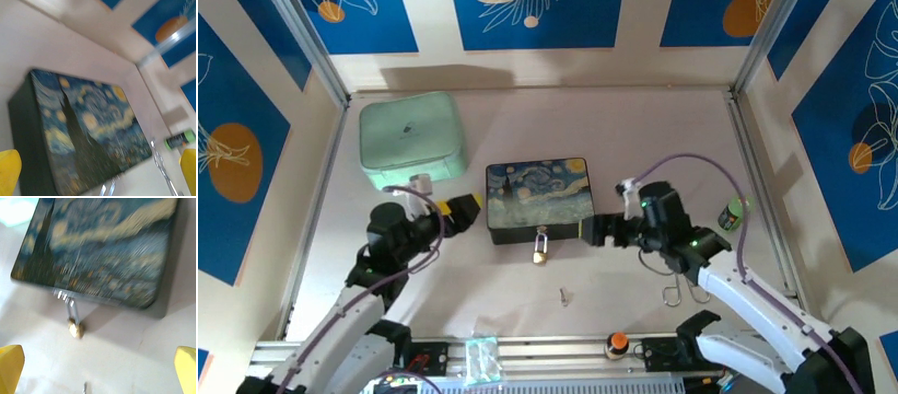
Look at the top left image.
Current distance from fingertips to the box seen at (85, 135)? 140 mm
